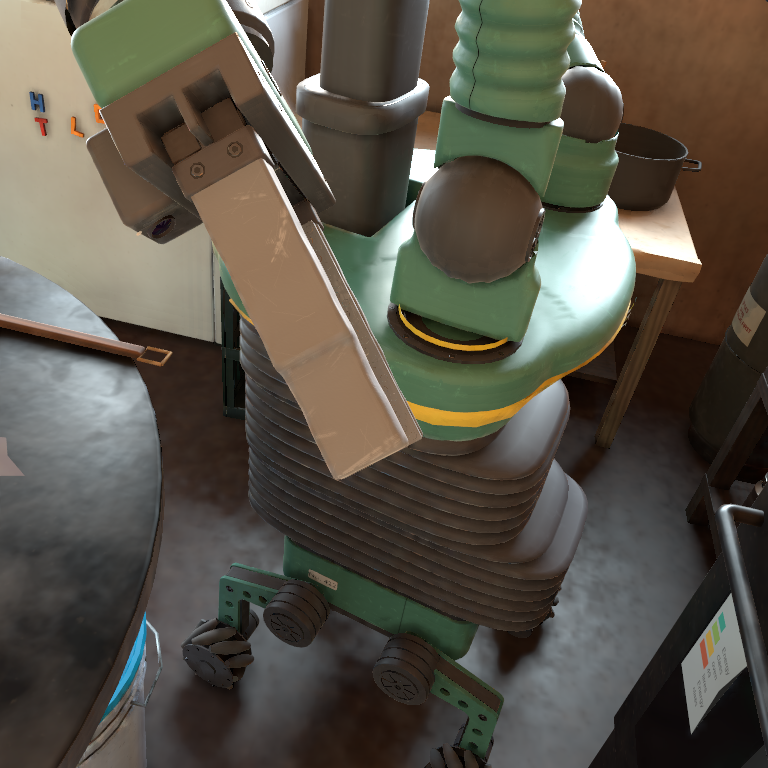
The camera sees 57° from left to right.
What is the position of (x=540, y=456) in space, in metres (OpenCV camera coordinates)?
(0.197, 0.091, 0.892)

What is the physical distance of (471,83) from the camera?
0.523 metres

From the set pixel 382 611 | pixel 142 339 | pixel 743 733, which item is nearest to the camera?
pixel 743 733

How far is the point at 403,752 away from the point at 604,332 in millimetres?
855

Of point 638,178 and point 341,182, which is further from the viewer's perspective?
point 638,178

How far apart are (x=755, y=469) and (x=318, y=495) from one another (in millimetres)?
1352

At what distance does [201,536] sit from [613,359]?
123.0 centimetres

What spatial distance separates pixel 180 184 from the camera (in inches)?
8.42

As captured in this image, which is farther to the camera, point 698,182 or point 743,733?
point 698,182

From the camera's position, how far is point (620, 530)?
5.489 feet

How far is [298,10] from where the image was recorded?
1.897 metres

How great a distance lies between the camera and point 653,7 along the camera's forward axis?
1.861m

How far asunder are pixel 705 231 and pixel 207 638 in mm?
1846

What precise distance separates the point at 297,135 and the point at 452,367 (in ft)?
1.259

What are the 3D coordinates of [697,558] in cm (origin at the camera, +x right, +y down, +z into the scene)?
(72.2, 40.2, 163.4)

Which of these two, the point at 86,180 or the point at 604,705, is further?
the point at 86,180

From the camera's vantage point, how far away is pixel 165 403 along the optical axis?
71.89 inches

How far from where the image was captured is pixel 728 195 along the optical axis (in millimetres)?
2099

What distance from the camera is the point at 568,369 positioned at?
0.707 m

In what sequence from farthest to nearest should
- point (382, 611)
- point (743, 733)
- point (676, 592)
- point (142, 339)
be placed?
point (142, 339) → point (676, 592) → point (382, 611) → point (743, 733)

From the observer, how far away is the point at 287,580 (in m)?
1.145

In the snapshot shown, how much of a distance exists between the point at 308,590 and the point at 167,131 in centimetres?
97.7

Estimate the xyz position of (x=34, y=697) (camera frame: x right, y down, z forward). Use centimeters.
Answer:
(-23.2, 20.8, 47.0)
